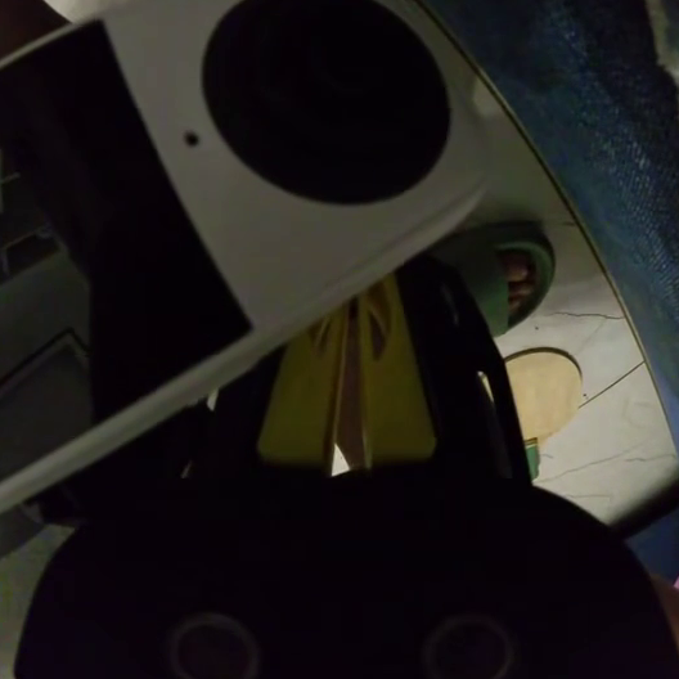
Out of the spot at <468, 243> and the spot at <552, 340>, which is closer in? spot at <468, 243>
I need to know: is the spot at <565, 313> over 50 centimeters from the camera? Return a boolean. true
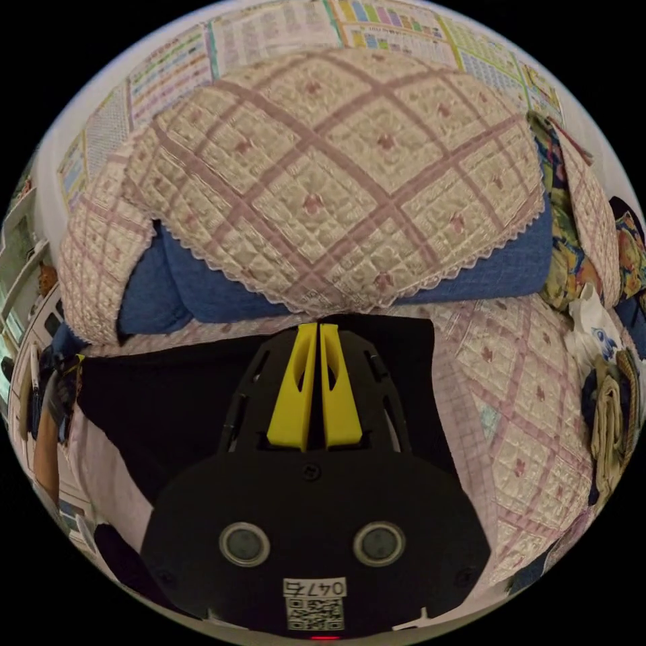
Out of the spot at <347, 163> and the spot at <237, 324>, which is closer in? spot at <347, 163>
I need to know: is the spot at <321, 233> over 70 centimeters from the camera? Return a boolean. false
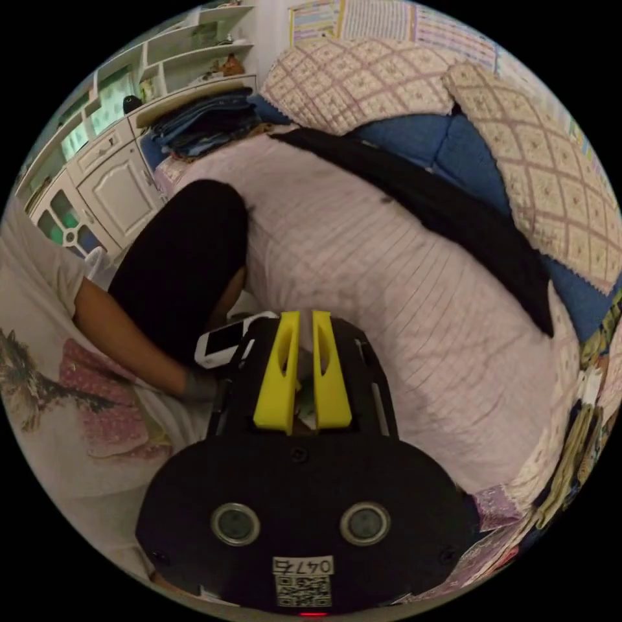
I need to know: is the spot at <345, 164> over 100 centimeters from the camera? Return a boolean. false
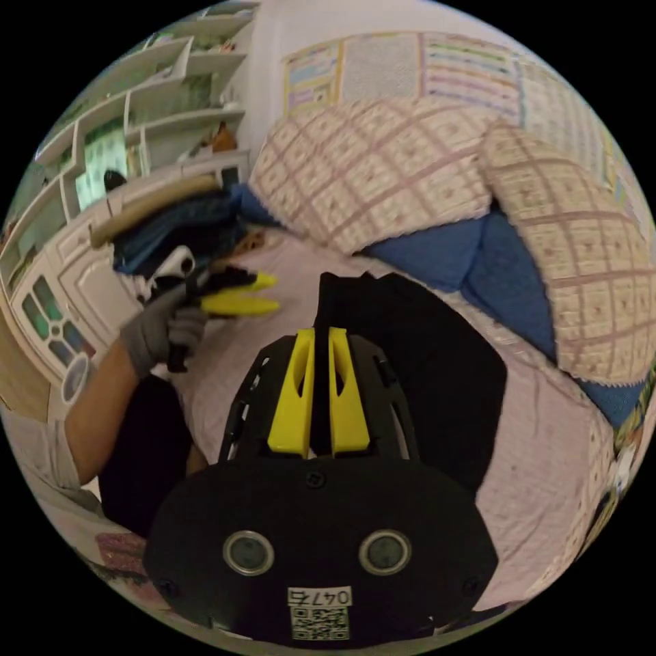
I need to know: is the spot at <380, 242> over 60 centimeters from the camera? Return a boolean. true
